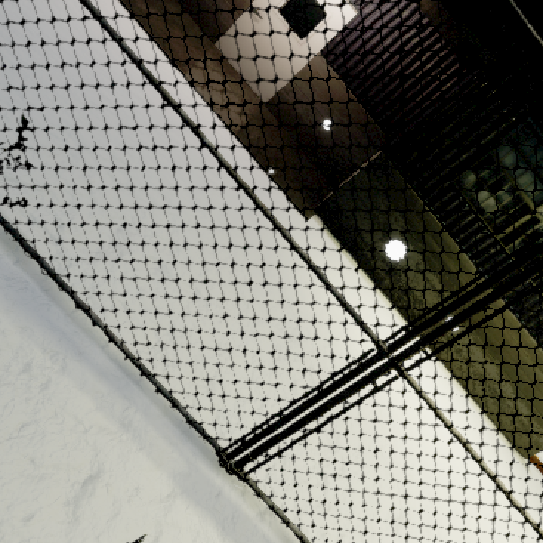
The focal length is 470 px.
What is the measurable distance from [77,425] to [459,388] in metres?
6.89

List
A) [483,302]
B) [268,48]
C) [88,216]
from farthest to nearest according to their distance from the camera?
[268,48]
[88,216]
[483,302]

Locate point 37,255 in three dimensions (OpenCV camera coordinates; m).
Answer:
(-1.44, -0.11, 3.27)

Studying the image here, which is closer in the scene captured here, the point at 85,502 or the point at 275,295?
the point at 85,502

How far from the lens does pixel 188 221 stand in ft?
16.2

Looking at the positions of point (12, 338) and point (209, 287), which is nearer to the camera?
point (12, 338)

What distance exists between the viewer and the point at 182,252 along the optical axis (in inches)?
179

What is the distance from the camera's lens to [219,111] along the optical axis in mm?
7406

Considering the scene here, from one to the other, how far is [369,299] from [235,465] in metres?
4.50

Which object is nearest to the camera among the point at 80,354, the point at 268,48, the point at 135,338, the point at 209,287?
the point at 80,354

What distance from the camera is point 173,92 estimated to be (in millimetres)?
6643

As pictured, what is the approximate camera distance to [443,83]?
328 inches

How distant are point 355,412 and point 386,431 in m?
0.55

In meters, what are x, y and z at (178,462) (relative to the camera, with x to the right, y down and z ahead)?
(-0.55, 1.18, 3.14)

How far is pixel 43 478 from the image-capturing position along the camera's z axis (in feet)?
8.44

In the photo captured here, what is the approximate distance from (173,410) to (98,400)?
506mm

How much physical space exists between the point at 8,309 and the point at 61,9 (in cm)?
428

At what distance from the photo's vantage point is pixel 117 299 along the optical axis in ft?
11.9

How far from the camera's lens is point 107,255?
3.81 m

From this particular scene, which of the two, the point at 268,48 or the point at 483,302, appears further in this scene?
the point at 268,48

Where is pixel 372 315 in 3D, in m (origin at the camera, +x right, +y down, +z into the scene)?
(1.55, 0.66, 7.04)

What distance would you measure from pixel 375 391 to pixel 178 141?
4171mm

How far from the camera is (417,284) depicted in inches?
305
